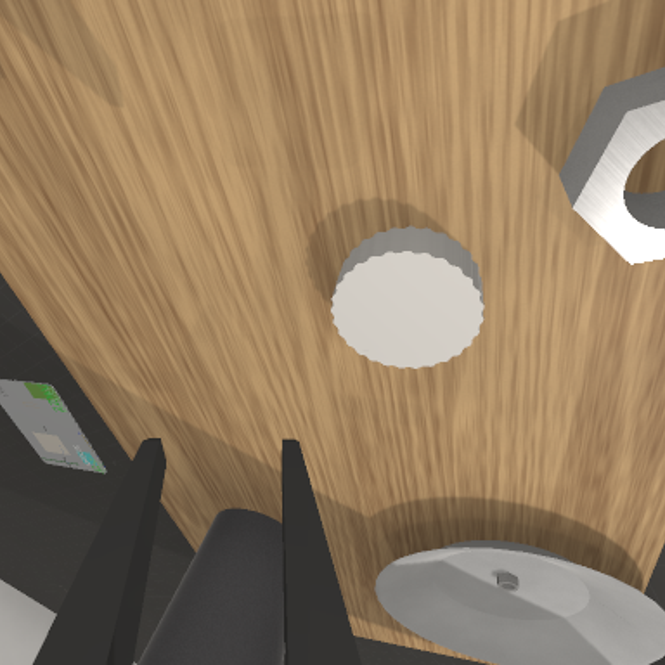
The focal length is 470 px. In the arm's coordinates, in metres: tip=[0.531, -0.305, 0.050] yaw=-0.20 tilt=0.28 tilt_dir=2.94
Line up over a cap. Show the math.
Cap: pixel (409, 298)
Spot straight below the gripper: (307, 250)
Error right in the image ~ 0.036 m
Error up in the image ~ -0.003 m
Image right, in the arm's axes = (cos(yaw), sin(yaw)) = (cos(-0.20), sin(-0.20)) = (0.980, -0.199)
Image up, in the arm's axes = (-sin(yaw), cos(yaw)) = (0.199, 0.980)
Move = error right * image right + error up * image up = 0.036 * (0.980, -0.199) + (-0.003) * (0.199, 0.980) = (0.035, -0.010) m
New position = tip + move = (0.531, -0.305) + (0.035, -0.010) = (0.566, -0.315) m
Length of the move = sqrt(0.035**2 + (-0.010)**2) = 0.036 m
Lined up before the move (within 0.02 m)? 0.036 >= 0.02, so no
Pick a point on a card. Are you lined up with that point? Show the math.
Card: pixel (45, 423)
Spot straight below the gripper: (307, 250)
Error right in the image ~ -0.161 m
Error up in the image ~ -0.156 m
Image right, in the arm's axes = (cos(yaw), sin(yaw)) = (cos(-0.20), sin(-0.20)) = (0.980, -0.199)
Image up, in the arm's axes = (-sin(yaw), cos(yaw)) = (0.199, 0.980)
Move = error right * image right + error up * image up = -0.161 * (0.980, -0.199) + (-0.156) * (0.199, 0.980) = (-0.189, -0.121) m
New position = tip + move = (0.531, -0.305) + (-0.189, -0.121) = (0.342, -0.426) m
Length of the move = sqrt((-0.189)**2 + (-0.121)**2) = 0.224 m
Lined up (within 0.02 m)? 0.224 >= 0.02, so no
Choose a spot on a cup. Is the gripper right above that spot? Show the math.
Cup: pixel (227, 598)
Spot straight below the gripper: (307, 250)
Error right in the image ~ -0.020 m
Error up in the image ~ -0.188 m
Image right, in the arm's axes = (cos(yaw), sin(yaw)) = (cos(-0.20), sin(-0.20)) = (0.980, -0.199)
Image up, in the arm's axes = (-sin(yaw), cos(yaw)) = (0.199, 0.980)
Move = error right * image right + error up * image up = -0.020 * (0.980, -0.199) + (-0.188) * (0.199, 0.980) = (-0.057, -0.180) m
New position = tip + move = (0.531, -0.305) + (-0.057, -0.180) = (0.474, -0.485) m
Length of the move = sqrt((-0.057)**2 + (-0.180)**2) = 0.189 m
Lined up (within 0.02 m)? 0.189 >= 0.02, so no
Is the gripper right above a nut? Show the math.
Nut: pixel (622, 141)
Spot straight below the gripper: (307, 250)
Error right in the image ~ 0.071 m
Error up in the image ~ 0.052 m
Image right, in the arm's axes = (cos(yaw), sin(yaw)) = (cos(-0.20), sin(-0.20)) = (0.980, -0.199)
Image up, in the arm's axes = (-sin(yaw), cos(yaw)) = (0.199, 0.980)
Move = error right * image right + error up * image up = 0.071 * (0.980, -0.199) + 0.052 * (0.199, 0.980) = (0.080, 0.037) m
New position = tip + move = (0.531, -0.305) + (0.080, 0.037) = (0.611, -0.268) m
Length of the move = sqrt(0.080**2 + 0.037**2) = 0.088 m
Lined up (within 0.02 m)? 0.088 >= 0.02, so no
